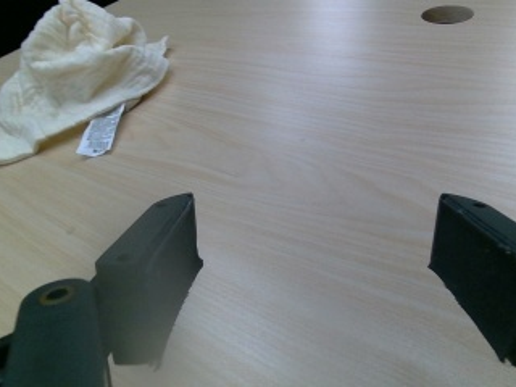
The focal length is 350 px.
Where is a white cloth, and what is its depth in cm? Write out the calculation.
Position in the image: (92, 66)
Edge pixels: (37, 26), (88, 119)
Size in pixels = sqrt((88 - 37)**2 + (119 - 26)**2) = 106 px
Real size ~ 9.5 cm
Depth = focal length * real size / size in pixels = 350 * 9.5 / 106 = 31.4 cm
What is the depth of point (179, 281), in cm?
8.5
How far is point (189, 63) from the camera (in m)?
0.370
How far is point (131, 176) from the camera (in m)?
0.249
